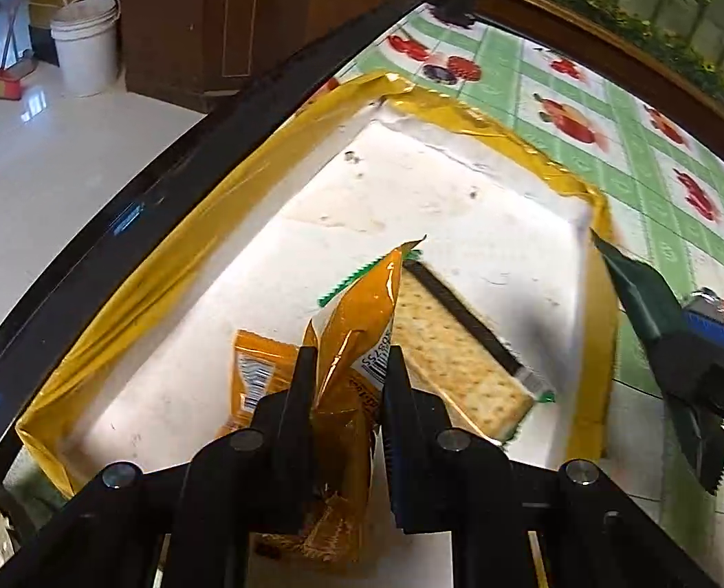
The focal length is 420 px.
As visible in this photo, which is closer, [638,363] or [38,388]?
[38,388]

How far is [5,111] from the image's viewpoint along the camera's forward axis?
4.053 ft

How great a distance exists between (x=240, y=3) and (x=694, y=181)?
137.9cm

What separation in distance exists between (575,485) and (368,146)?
25.1 centimetres

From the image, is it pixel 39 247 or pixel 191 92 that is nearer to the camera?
pixel 39 247

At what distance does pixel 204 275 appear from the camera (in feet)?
0.601

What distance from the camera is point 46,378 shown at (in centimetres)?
14.1

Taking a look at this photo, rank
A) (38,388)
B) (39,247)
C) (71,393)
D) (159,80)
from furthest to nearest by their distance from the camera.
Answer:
(159,80)
(39,247)
(38,388)
(71,393)

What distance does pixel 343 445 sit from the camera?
0.311 feet

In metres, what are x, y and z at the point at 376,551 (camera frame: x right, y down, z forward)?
(0.006, 0.097, 0.139)

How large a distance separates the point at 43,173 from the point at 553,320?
1.558 meters

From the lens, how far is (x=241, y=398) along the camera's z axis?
155 millimetres

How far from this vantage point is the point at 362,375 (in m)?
0.098

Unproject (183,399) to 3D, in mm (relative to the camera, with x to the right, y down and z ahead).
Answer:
(-72, 45, 159)

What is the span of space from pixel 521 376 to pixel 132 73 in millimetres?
1794

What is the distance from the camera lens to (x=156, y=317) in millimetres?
153

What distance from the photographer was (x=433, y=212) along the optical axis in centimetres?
25.5

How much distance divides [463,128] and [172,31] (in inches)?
55.63

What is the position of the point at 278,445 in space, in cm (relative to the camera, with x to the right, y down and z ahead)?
(-1.7, 3.1, 8.2)

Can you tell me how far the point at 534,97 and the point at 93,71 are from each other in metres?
1.723

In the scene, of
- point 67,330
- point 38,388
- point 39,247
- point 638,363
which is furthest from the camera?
point 39,247

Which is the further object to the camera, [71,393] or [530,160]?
[530,160]

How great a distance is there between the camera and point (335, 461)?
9.7cm
